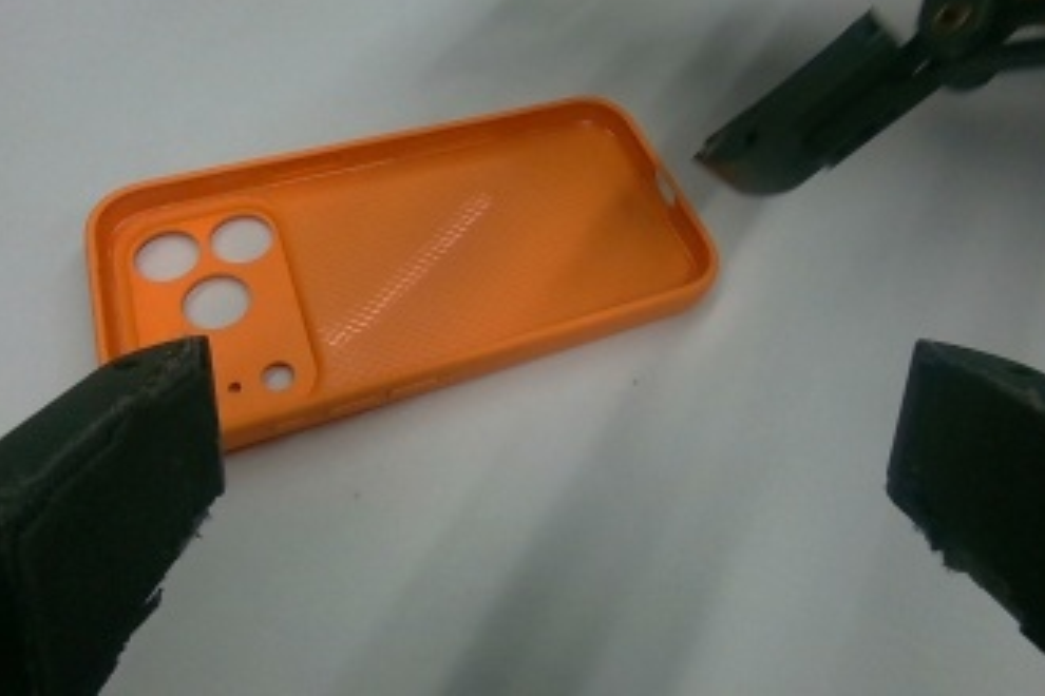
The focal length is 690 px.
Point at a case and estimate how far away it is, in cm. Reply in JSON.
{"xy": [410, 261], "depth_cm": 18.7}
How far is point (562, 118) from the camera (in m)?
0.21
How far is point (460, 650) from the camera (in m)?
0.14
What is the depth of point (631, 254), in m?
0.19
